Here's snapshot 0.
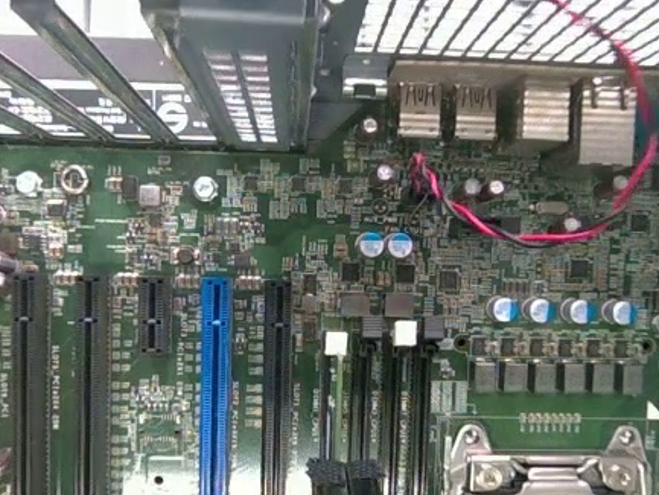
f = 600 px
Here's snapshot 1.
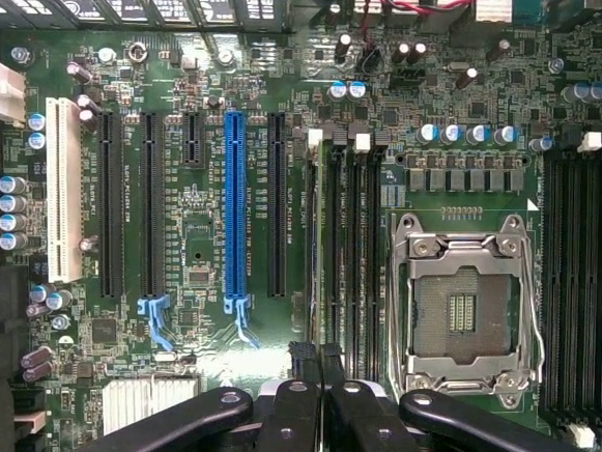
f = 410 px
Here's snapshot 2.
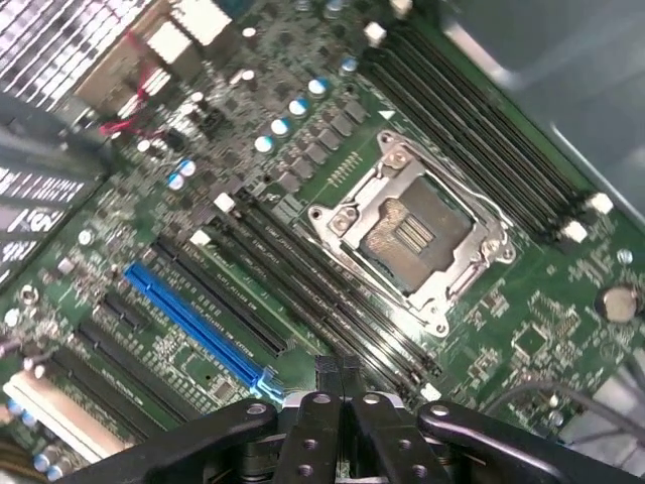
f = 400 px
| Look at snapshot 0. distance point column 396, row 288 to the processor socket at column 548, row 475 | 83 mm |
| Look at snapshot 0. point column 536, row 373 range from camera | 201 mm |
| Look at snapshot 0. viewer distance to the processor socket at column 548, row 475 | 200 mm |
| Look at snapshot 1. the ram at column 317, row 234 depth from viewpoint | 201 mm |
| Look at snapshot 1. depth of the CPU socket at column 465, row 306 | 209 mm |
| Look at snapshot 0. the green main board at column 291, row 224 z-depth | 204 mm |
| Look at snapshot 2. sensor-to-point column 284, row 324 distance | 218 mm |
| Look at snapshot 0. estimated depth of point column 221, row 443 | 191 mm |
